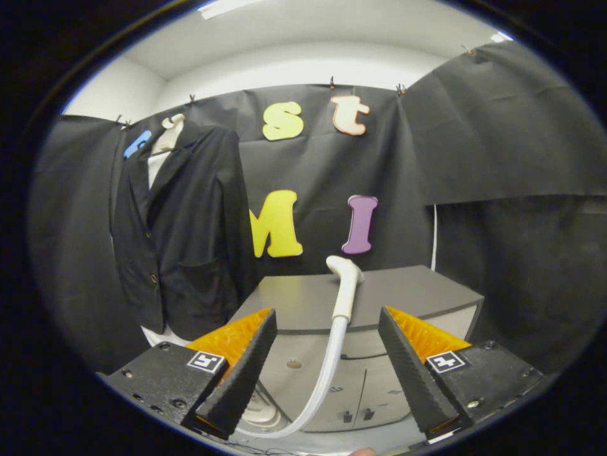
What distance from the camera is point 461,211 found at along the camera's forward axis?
0.651m

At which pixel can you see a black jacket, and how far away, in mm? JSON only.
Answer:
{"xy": [183, 235], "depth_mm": 403}

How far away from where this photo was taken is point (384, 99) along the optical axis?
2.723 ft

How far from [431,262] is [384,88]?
1.163 m

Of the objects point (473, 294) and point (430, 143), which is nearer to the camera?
point (473, 294)

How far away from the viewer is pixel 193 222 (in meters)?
0.407

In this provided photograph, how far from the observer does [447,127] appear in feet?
1.796

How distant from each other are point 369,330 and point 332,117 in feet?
3.240

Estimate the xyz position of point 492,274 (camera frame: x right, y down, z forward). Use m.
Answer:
(0.676, 0.196, 0.474)

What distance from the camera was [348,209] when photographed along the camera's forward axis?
89.6 centimetres

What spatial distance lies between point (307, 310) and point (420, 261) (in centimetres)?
75.8

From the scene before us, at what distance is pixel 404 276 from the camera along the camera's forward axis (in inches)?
21.47

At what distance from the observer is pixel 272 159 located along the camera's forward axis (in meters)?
0.874

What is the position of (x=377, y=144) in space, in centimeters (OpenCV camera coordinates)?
(34.3, -46.3, 85.6)

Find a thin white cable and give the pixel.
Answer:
[435,237]

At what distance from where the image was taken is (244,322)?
11.5 cm

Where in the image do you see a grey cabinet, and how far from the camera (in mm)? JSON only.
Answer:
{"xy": [413, 295], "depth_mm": 406}

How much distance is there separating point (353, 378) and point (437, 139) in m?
0.982

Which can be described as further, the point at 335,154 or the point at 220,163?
the point at 335,154

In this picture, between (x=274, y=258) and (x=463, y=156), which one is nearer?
(x=463, y=156)
